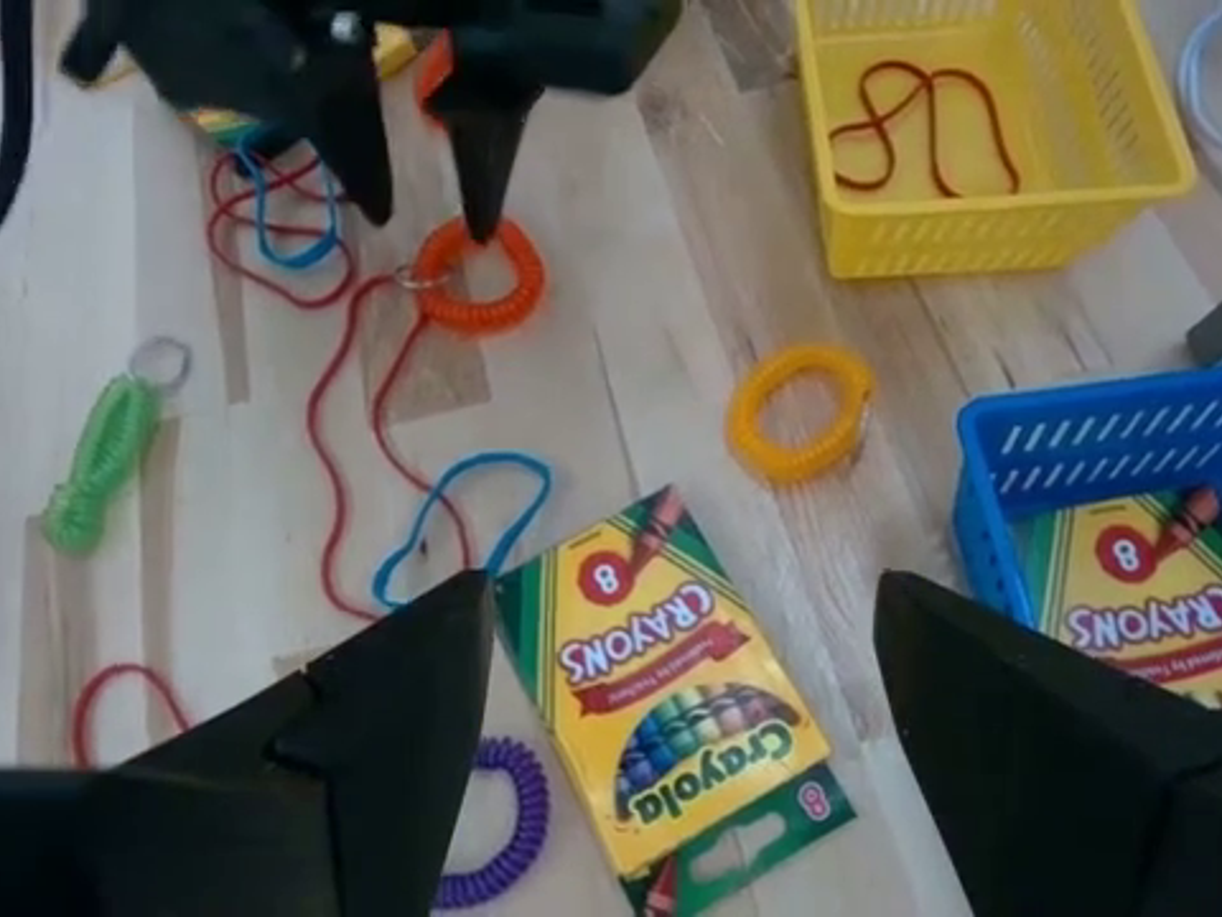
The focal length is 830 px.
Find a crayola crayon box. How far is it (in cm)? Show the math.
Pixel: (693, 747)
Edge pixels: (564, 761), (769, 653)
Size in the image = sqrt((769 - 564)**2 + (761 - 653)**2) = 232 px
True size ~ 7.0 cm
Depth = focal length * true size / size in the image = 830 * 7.0 / 232 = 25.0 cm
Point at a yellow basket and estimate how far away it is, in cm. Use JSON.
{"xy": [1060, 54], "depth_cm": 32.0}
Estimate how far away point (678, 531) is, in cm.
27.1
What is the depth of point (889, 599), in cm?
10.1
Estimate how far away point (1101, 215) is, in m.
0.264
